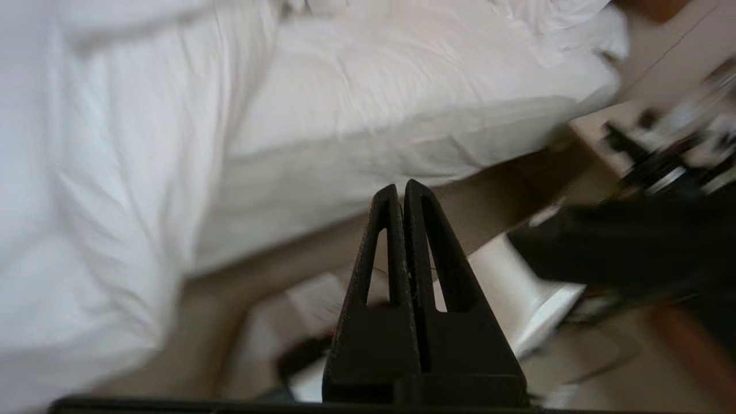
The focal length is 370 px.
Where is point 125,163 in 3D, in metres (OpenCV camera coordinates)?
(-0.212, -0.041, 0.319)

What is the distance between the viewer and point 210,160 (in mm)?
372

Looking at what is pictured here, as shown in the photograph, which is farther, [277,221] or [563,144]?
[563,144]

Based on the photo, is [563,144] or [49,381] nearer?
[49,381]

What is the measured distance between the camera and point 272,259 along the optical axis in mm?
1006

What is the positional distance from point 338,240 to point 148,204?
80.4cm

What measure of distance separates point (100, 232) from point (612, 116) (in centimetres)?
128.9

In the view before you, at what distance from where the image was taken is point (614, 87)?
115.0 cm

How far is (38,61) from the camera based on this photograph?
0.355 metres

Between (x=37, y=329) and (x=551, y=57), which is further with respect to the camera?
(x=551, y=57)

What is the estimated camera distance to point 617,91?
3.956 feet

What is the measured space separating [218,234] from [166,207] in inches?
9.56

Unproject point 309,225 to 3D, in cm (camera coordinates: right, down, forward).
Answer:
(-11.4, 2.9, 69.8)

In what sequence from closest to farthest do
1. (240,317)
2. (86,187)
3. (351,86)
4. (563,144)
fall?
(86,187) → (351,86) → (240,317) → (563,144)

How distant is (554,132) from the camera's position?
42.80 inches

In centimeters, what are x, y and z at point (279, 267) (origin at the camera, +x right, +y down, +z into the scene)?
(-24.5, 15.6, 100.5)

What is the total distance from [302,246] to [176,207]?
28.42 inches

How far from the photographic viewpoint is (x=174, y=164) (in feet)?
1.127

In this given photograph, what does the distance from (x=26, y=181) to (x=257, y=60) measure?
27.6cm

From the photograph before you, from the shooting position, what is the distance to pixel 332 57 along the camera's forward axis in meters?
0.634

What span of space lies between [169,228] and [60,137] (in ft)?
0.353

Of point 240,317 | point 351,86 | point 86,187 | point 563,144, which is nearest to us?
point 86,187

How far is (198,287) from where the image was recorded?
2.932ft
